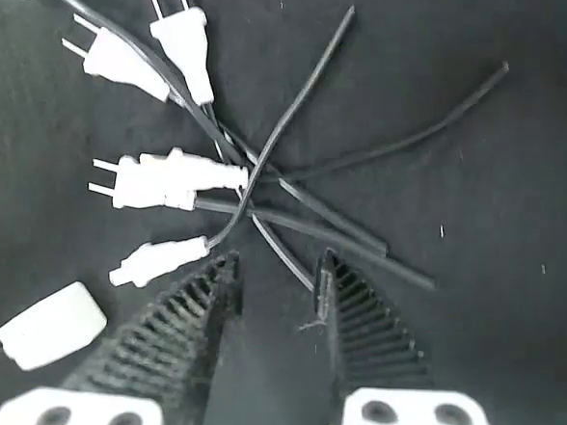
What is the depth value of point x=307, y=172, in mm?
It's about 206 mm away.
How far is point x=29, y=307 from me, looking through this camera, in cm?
Looks like 24.2 cm.
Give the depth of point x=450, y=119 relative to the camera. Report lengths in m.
About 0.197 m.
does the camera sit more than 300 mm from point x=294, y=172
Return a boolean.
false
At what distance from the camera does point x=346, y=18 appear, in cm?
It's roughly 18.9 cm from the lens.
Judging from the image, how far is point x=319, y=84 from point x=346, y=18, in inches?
Just about 1.1 in.
